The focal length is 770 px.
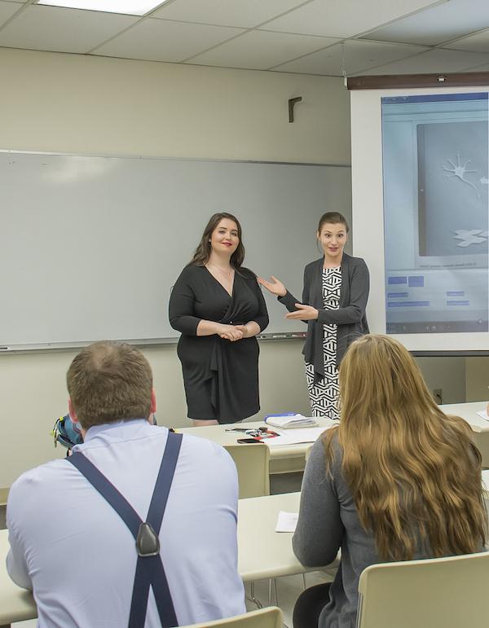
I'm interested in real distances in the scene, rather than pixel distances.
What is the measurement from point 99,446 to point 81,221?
12.3ft

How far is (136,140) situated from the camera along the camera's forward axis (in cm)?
532

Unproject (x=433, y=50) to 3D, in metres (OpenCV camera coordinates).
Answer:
(1.31, -1.84, 5.35)

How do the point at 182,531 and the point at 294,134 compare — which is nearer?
the point at 182,531

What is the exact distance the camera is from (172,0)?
4125 mm

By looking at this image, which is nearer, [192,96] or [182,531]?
[182,531]

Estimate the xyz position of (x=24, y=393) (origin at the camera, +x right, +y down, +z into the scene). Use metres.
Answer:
(-1.45, 0.53, 5.06)

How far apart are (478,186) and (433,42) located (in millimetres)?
1035

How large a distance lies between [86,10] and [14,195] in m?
1.29

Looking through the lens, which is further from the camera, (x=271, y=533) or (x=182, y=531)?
(x=271, y=533)

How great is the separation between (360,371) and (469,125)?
3614 mm

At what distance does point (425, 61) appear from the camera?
18.5 feet

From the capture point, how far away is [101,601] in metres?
1.47

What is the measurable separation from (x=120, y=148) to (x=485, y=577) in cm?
416

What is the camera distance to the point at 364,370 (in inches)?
74.9

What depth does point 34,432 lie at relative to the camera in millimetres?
5105

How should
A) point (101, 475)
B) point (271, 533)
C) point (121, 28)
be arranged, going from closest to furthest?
point (101, 475)
point (271, 533)
point (121, 28)

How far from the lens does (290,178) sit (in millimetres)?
5828

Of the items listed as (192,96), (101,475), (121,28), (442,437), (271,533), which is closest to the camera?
(101,475)

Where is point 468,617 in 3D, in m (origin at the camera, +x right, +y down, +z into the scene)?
(0.52, 0.71, 1.80)

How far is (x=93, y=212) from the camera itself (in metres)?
5.18

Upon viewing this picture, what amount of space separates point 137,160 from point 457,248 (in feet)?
7.36

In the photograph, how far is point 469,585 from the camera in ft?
5.79
